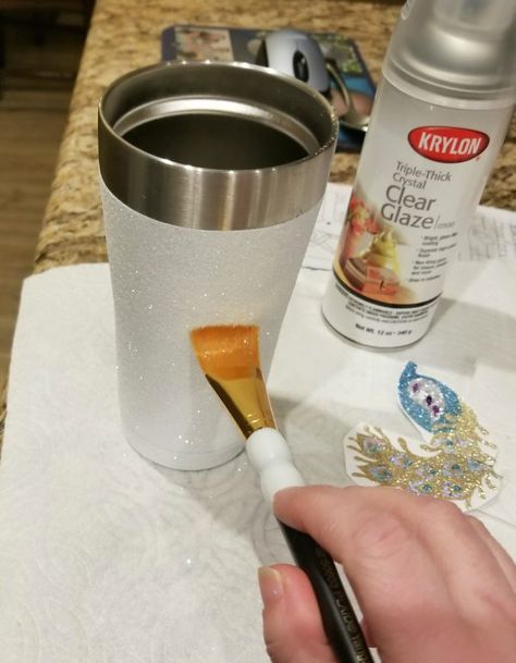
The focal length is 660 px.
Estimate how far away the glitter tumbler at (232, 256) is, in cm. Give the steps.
Endpoints: (211, 61), (211, 468)
Actual size ~ 18.1 cm
Size in the image = 468 - 61 = 407 px
Depth = focal length * actual size / size in the image = 660 * 18.1 / 407 = 29.4 cm
